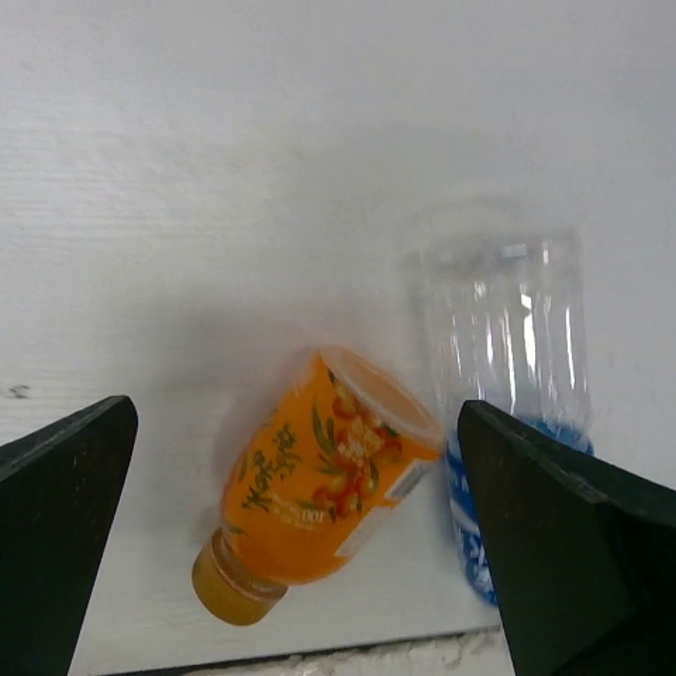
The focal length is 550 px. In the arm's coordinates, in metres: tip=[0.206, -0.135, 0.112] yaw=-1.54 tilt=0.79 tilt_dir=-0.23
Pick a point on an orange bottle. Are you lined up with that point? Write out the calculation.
Orange bottle: pixel (345, 444)
Where the gripper would land if it went straight down: (248, 357)
Gap right in the image ≈ 0.024 m
Gap up in the image ≈ -0.021 m
Image right, in the arm's axes = (cos(yaw), sin(yaw)) = (cos(-1.54), sin(-1.54)) = (0.031, -1.000)
Image up, in the arm's axes = (-sin(yaw), cos(yaw)) = (1.000, 0.031)
Move = gap right × image right + gap up × image up = 0.024 × (0.031, -1.000) + (-0.021) × (1.000, 0.031) = (-0.020, -0.025) m
Goal = tip + move = (0.206, -0.135) + (-0.020, -0.025) = (0.186, -0.160) m
Length of the move = √((-0.020)² + (-0.025)²) = 0.032 m
Lined up (within 0.02 m)? 0.032 ≥ 0.02, so no
